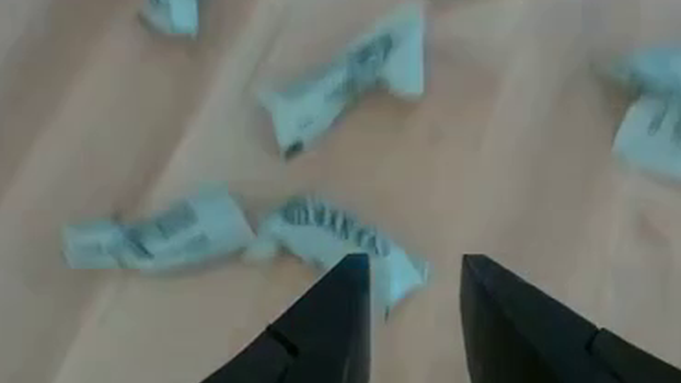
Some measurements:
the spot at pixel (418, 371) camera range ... 16.2 cm.
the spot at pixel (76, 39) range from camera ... 20.9 cm.
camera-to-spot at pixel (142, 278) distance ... 17.7 cm.
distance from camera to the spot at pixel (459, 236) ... 17.5 cm.
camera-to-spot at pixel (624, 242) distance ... 17.1 cm.
